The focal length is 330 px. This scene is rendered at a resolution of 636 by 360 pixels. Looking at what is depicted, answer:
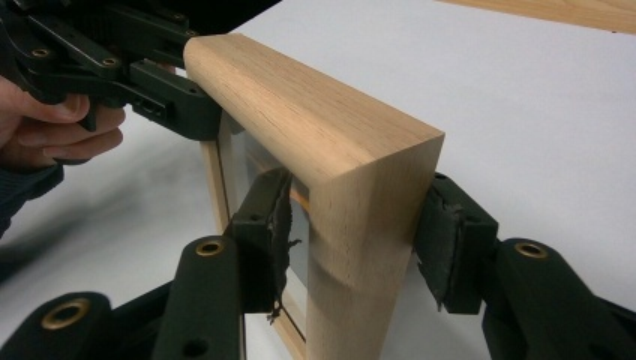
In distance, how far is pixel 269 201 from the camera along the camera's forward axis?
0.075 m

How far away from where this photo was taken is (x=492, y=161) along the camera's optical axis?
0.198 meters

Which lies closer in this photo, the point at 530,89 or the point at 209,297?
the point at 209,297

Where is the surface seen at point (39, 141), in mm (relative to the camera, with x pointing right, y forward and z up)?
(-161, 188, 22)

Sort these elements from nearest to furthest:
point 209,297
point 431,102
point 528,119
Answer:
point 209,297 → point 528,119 → point 431,102

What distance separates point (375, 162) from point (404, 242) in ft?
0.109

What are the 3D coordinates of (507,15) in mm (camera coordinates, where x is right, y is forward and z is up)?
(172, 292, 148)

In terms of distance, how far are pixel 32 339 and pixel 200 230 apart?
0.621 feet

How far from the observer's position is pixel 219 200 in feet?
0.585

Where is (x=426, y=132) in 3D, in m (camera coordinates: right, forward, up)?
(0.025, 0.074, 0.011)

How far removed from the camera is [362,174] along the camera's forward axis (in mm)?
64

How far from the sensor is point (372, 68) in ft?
0.986

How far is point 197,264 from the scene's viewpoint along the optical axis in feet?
0.197

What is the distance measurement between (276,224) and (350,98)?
0.128 feet

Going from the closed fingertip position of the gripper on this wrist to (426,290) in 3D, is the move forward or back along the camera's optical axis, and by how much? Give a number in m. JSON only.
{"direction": "forward", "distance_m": 0.047}

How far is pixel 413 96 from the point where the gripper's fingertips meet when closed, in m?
0.175

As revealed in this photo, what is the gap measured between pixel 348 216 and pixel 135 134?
1.155ft

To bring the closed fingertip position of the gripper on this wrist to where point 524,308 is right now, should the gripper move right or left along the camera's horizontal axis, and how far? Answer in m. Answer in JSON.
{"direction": "right", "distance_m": 0.026}

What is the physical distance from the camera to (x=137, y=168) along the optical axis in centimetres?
30.7

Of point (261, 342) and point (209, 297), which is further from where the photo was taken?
point (261, 342)

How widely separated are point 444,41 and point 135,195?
1.005 feet

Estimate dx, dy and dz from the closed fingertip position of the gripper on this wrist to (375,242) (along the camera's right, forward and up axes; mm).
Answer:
(5, -35, -8)

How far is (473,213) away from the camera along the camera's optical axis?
7.1 cm

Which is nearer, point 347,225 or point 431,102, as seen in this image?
point 347,225

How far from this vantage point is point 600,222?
0.514 ft

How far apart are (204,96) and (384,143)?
0.300 ft

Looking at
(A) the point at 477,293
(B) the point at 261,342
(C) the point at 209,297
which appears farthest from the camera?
(B) the point at 261,342
